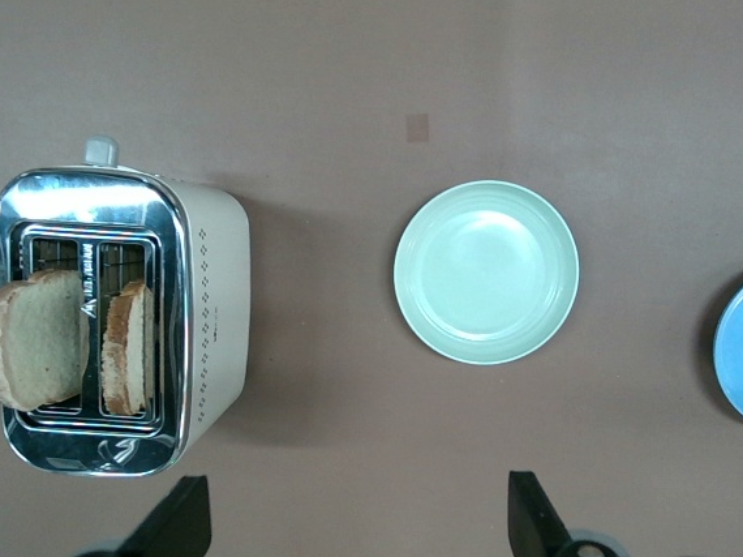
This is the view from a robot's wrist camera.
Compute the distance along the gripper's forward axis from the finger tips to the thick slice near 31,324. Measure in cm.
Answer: 20.6 centimetres
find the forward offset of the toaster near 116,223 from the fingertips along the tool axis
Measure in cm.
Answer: 22.3 centimetres
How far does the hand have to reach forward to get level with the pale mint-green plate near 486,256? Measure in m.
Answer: 0.398 metres
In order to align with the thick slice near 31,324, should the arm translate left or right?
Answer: left
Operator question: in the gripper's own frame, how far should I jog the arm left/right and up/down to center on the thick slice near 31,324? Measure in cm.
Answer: 25.6 centimetres left, then 2.2 centimetres up
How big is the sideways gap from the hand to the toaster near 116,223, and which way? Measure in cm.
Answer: 19.9 centimetres left
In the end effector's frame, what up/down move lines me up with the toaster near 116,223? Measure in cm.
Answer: 9.6 centimetres up
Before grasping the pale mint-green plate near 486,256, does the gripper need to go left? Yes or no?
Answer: no
